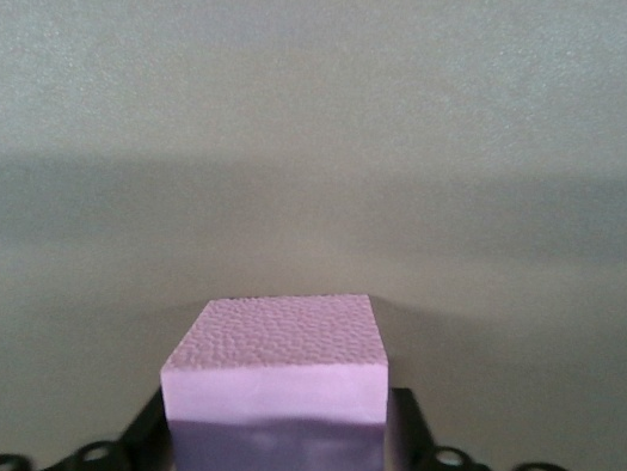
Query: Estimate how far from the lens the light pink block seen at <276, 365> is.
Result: 11.9 centimeters
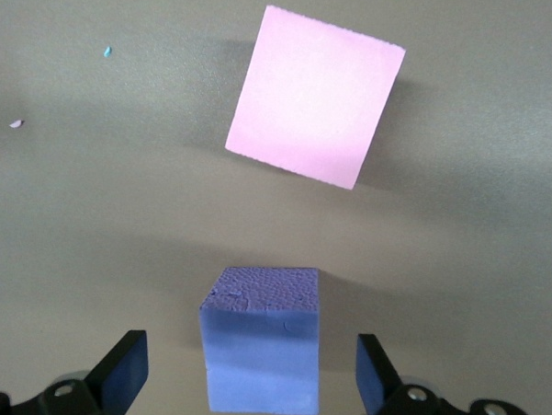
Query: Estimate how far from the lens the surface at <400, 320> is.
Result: 22.9 centimeters
